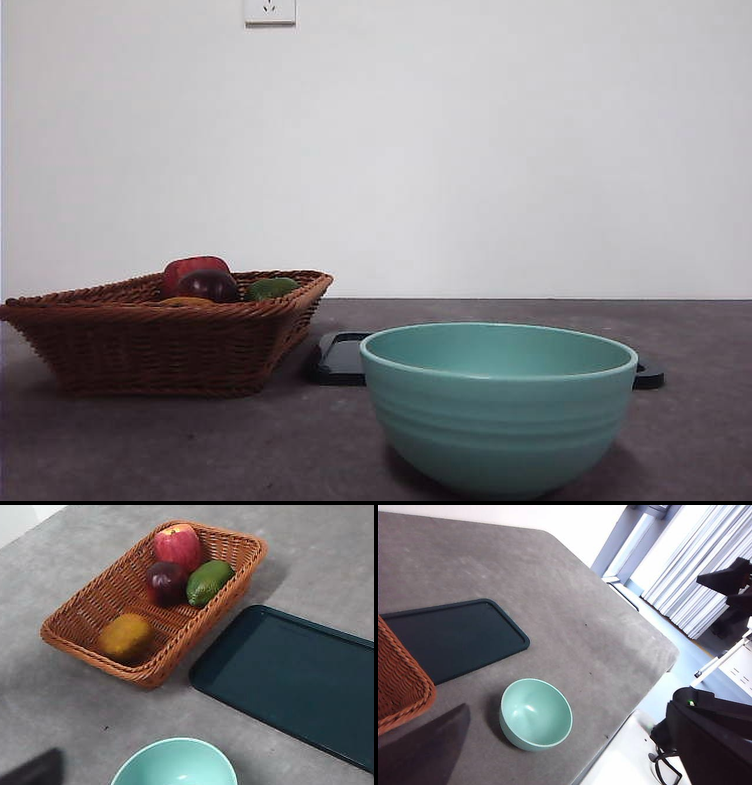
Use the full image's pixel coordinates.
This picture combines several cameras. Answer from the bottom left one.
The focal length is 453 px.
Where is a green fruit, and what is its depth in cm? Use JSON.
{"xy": [209, 580], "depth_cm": 60.1}
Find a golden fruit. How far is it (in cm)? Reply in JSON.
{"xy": [126, 636], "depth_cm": 55.0}
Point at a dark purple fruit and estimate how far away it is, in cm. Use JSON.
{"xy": [164, 580], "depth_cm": 61.4}
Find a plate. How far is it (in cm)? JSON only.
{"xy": [318, 682], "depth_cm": 53.0}
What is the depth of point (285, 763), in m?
0.471
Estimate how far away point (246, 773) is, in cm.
47.1
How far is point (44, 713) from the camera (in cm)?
56.4
